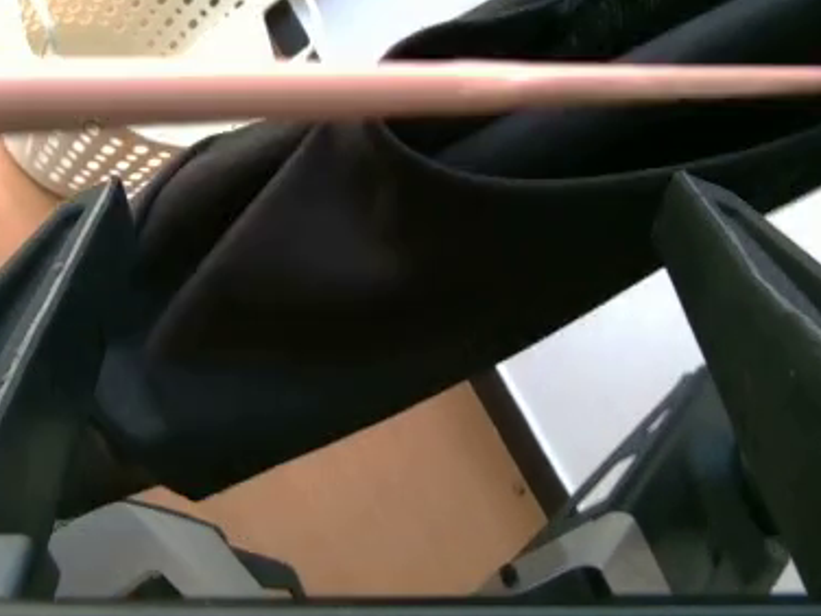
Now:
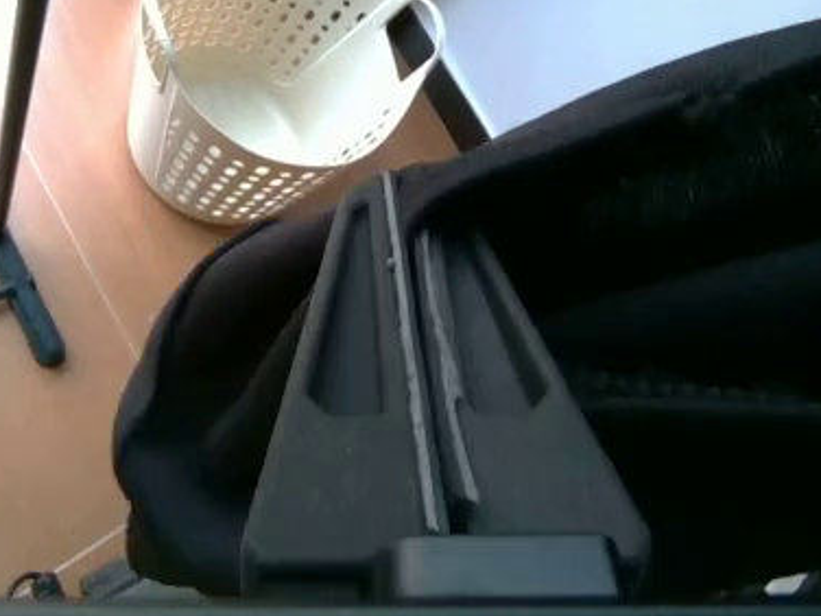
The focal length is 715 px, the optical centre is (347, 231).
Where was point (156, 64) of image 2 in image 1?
[32, 39]
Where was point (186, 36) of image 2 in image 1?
[60, 12]
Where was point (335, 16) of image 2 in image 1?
[213, 1]
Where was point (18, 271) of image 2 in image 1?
out of view
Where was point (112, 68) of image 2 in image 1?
out of view
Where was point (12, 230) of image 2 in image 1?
out of view
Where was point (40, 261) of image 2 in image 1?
out of view
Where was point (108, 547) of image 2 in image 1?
out of view
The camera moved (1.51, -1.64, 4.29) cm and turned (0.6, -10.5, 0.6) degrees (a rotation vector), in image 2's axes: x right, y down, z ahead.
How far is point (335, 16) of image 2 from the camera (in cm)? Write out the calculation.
In image 1: (213, 1)
Lens distortion: small
With the camera's turn undone = (213, 1) rotated by (-0.6, 10.5, -0.6) degrees = (343, 14)
Disparity in x = 343 - 335 = 8 px, too small to triangulate
Estimated depth: about 119.1 cm
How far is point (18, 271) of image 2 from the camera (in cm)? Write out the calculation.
In image 1: out of view, so can't triangulate
Estimated depth: about 101.4 cm
